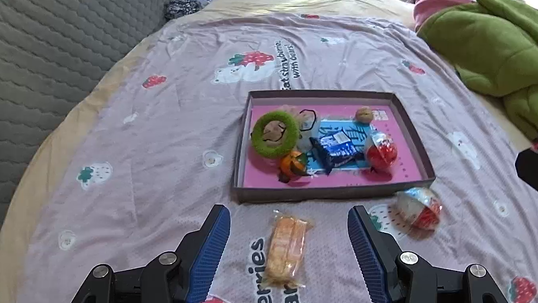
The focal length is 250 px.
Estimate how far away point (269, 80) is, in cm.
54.7
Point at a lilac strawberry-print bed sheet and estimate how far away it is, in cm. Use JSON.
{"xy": [136, 160], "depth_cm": 37.1}
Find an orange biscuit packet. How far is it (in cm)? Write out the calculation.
Pixel: (286, 245)
Opposite edges: (267, 248), (303, 254)
Apparent size = √((303 - 267)² + (254 - 248)²) = 36 px
Physical size ≈ 4.1 cm
Depth = focal length × physical size / apparent size = 250 × 4.1 / 36 = 28.5 cm
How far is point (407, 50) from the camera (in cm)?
68.5
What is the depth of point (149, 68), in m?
0.594
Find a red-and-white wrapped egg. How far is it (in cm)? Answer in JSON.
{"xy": [381, 152], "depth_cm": 34.0}
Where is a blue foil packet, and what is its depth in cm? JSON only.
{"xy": [337, 152], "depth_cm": 36.7}
